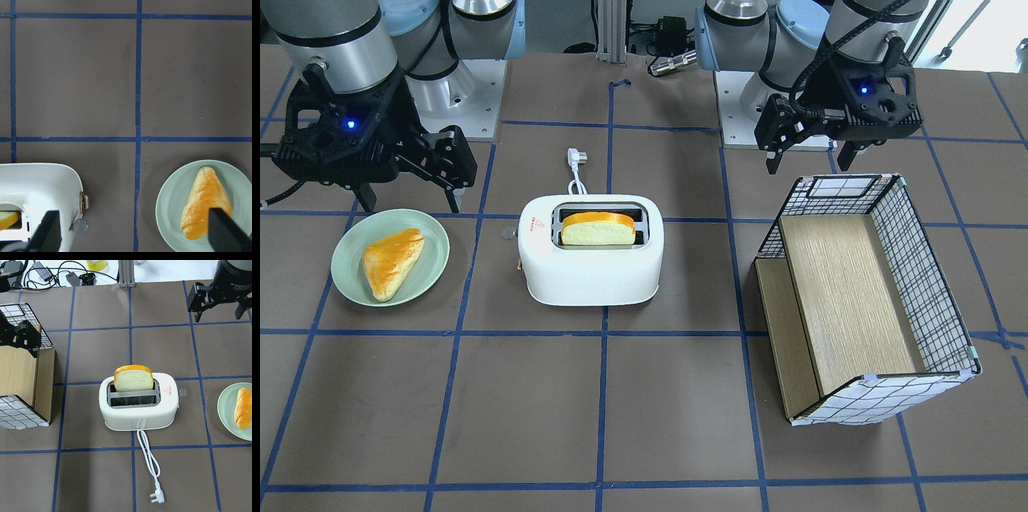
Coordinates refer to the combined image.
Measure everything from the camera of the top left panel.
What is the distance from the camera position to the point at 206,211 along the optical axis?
1.494 feet

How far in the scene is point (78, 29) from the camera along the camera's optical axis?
1.521 feet

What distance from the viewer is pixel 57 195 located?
33.8cm

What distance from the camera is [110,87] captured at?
0.47 metres

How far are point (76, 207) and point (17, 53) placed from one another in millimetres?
309

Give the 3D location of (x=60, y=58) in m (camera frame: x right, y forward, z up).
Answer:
(-0.128, 0.465, 0.132)

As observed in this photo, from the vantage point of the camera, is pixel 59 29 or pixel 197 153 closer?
pixel 59 29

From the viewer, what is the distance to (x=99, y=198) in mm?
486

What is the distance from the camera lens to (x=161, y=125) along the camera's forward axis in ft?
1.59

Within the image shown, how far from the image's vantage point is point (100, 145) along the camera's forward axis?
480 millimetres

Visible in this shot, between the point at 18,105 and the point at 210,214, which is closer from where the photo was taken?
the point at 210,214

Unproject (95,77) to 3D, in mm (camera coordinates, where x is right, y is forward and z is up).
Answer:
(-60, 471, 95)

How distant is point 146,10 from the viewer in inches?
18.49

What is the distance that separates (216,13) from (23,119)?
43.1cm

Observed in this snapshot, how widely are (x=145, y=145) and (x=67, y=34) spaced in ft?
0.86

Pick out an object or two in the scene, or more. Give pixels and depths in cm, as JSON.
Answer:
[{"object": "toaster", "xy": [8, 194], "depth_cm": 31.6}]

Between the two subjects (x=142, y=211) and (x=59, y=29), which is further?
(x=142, y=211)

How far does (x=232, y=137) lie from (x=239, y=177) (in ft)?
0.26
